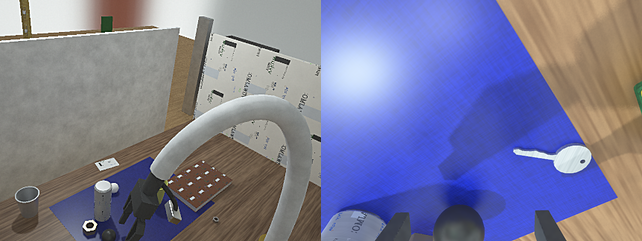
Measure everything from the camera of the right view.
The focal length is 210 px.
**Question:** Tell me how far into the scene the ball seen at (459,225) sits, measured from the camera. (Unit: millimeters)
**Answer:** Estimated at 157 mm.

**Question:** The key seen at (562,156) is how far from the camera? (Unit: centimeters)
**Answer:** Roughly 15.6 cm from the viewpoint.

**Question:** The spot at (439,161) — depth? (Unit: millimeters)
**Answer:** Depth: 162 mm.

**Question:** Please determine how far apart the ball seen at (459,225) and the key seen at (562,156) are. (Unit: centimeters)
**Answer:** I'd say 9.4 cm.

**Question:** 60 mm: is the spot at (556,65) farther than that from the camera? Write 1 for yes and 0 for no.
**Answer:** 1

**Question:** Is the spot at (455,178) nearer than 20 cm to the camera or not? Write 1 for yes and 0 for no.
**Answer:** 1

